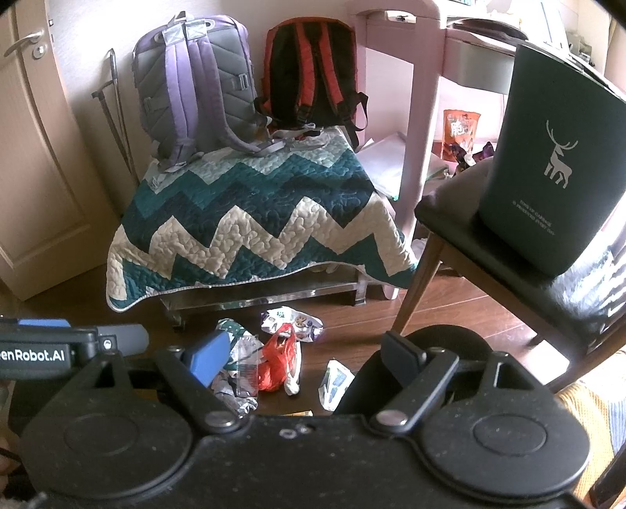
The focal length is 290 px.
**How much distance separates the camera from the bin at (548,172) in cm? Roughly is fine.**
25 centimetres

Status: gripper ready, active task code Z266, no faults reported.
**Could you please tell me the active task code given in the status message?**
It is Z266.

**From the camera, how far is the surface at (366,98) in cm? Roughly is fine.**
70 centimetres

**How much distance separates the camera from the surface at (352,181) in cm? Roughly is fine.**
60 centimetres

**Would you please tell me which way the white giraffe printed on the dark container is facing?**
The white animal printed on the container is a deer with antlers, not a giraffe.

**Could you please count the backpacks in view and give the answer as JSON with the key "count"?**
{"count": 2}

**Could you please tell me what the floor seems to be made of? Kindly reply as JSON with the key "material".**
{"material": "wood"}

